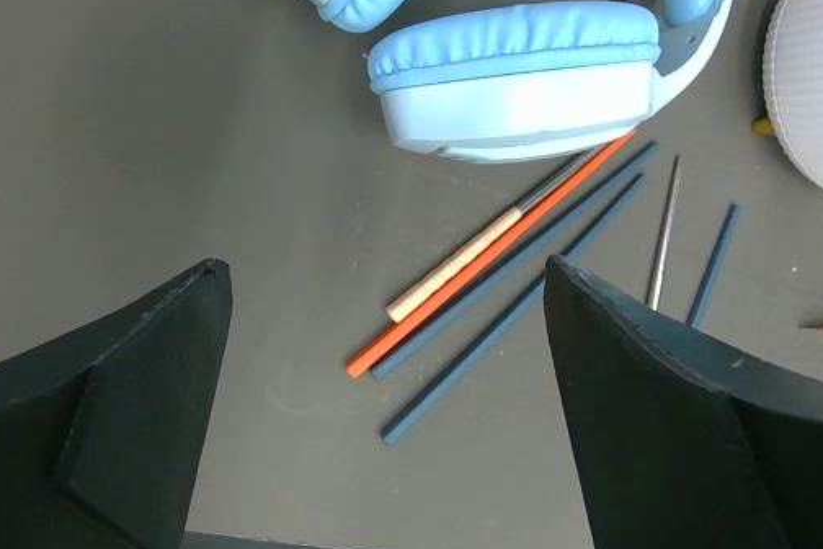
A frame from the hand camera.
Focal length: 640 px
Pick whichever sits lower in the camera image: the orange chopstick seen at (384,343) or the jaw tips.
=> In the camera image, the orange chopstick seen at (384,343) appears lower than the jaw tips.
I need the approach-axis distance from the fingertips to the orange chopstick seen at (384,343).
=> I'd say 2.1 in.
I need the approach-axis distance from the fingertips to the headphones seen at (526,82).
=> I'd say 3.3 in.
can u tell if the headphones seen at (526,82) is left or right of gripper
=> Right.
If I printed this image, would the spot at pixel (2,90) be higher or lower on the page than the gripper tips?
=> The spot at pixel (2,90) is higher in the image.
